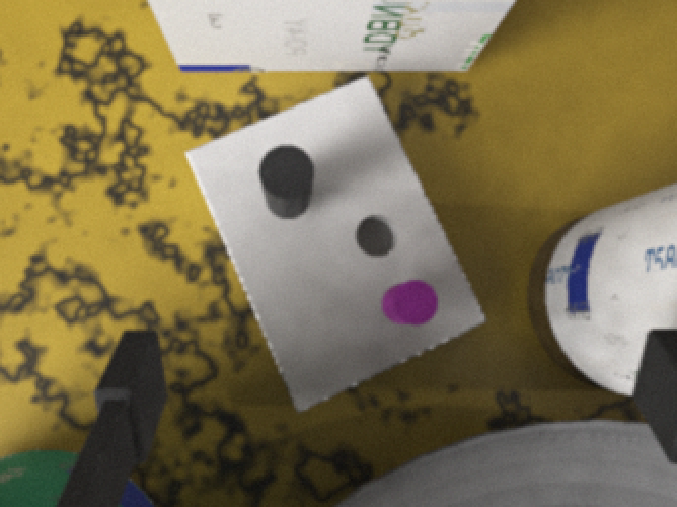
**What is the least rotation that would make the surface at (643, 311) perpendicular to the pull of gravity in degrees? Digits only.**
90

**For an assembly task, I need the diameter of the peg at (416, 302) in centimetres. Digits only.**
1.1

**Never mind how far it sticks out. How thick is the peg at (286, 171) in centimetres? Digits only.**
1.3

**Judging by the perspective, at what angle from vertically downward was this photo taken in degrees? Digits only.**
7

